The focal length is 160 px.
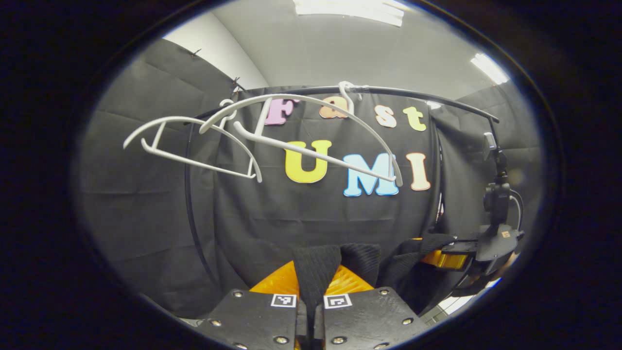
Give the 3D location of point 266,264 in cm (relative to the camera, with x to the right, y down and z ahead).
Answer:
(-29.3, 66.1, 86.8)

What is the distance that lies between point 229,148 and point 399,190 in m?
1.216

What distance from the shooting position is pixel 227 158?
1.009 m

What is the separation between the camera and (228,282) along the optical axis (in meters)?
0.791

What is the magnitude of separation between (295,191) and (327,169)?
252 mm

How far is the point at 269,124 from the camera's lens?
106.5 cm

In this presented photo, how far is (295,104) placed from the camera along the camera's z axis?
3.525ft

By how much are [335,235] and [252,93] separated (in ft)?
4.612

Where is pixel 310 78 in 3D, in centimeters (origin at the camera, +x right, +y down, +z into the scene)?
(0.4, -197.4, 219.7)

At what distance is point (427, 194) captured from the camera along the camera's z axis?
0.836m

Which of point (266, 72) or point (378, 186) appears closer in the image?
point (378, 186)

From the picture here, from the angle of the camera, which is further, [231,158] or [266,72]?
[266,72]

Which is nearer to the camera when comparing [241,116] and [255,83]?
[241,116]

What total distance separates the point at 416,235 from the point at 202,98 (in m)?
1.855

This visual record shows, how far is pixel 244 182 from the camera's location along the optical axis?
987 millimetres

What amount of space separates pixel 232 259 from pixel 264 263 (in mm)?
273

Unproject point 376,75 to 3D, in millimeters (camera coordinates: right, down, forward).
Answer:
(1122, -1946, 1895)

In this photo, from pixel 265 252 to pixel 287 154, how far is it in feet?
2.480

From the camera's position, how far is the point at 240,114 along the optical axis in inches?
42.10

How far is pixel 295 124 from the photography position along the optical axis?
1.062 m

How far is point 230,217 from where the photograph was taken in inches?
37.53
